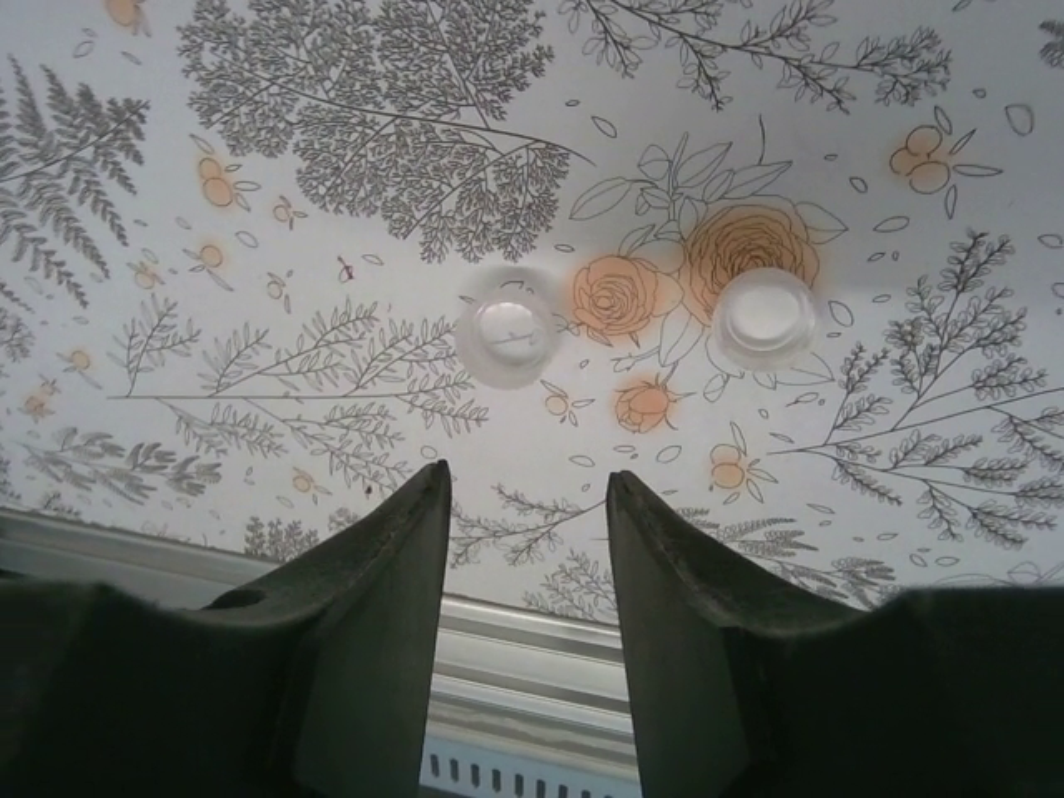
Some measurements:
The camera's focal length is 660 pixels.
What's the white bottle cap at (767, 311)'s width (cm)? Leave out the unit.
3.0
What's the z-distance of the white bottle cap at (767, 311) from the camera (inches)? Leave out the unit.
7.6
